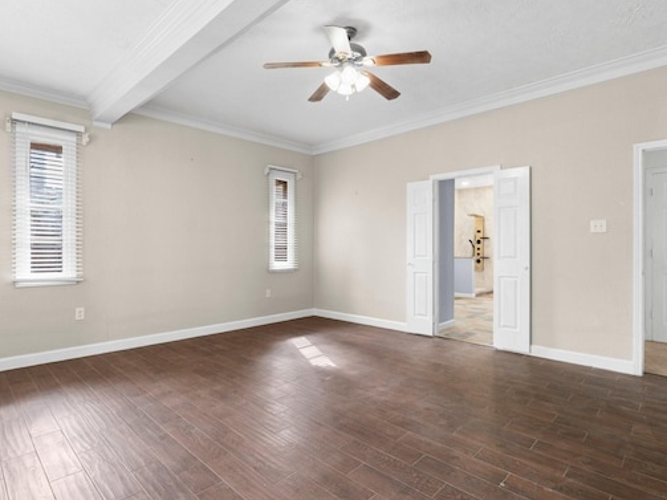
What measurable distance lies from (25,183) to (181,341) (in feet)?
7.86

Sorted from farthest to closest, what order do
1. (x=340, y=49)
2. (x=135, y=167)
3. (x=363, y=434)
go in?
(x=135, y=167)
(x=340, y=49)
(x=363, y=434)

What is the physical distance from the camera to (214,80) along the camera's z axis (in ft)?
12.6

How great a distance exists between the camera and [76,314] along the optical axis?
4.10 metres

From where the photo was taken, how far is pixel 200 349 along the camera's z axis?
4405 mm

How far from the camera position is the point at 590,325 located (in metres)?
3.67

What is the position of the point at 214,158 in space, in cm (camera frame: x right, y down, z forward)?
(-167, -128, 522)

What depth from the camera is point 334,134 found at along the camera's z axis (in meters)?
5.75

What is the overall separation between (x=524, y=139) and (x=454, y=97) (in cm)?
93

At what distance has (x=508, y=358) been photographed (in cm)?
395

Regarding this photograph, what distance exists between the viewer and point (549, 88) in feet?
12.8

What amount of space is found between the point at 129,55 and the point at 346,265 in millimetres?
3926

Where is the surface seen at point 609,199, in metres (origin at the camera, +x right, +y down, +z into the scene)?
(2.69, -0.49, 3.57)

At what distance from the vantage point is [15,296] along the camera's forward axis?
12.3ft

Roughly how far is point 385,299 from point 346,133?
2600 millimetres

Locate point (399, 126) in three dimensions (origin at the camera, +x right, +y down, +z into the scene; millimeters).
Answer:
(940, -1743, 5238)

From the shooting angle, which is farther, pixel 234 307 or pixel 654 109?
pixel 234 307

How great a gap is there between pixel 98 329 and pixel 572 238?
530cm

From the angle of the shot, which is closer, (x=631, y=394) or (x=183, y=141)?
(x=631, y=394)

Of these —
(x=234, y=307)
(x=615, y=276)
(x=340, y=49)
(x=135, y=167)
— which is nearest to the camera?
(x=340, y=49)

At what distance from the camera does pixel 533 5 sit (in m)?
2.65

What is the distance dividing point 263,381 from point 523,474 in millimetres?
2176

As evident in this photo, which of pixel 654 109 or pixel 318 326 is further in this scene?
pixel 318 326
